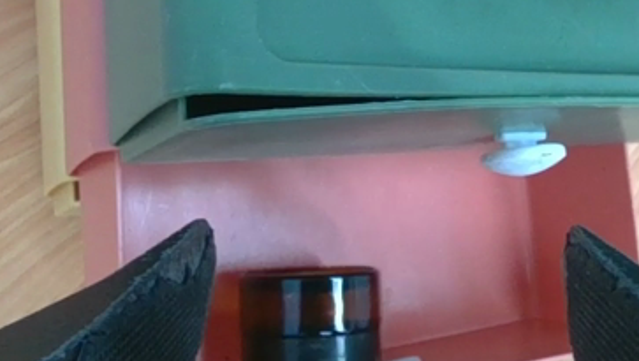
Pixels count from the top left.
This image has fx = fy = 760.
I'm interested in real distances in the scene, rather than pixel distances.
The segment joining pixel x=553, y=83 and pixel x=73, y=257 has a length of 22.6 centimeters.
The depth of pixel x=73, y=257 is 31.8 centimeters.
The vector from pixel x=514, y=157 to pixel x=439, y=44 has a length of 5.0 centimeters.
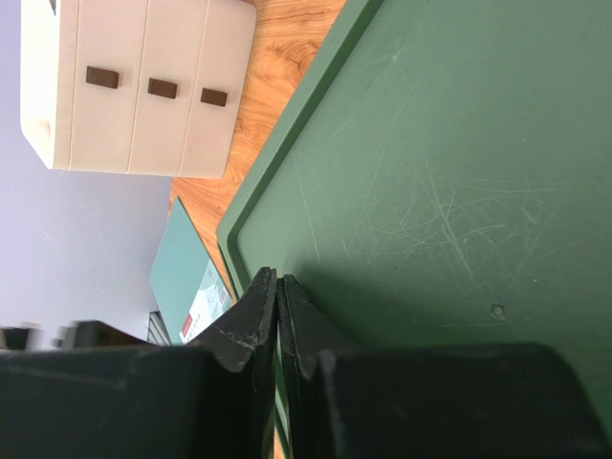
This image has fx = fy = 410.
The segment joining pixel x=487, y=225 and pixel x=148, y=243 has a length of 92.1 centimeters.
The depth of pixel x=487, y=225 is 12.6 centimeters.
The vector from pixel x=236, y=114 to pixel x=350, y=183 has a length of 57.6 centimeters.
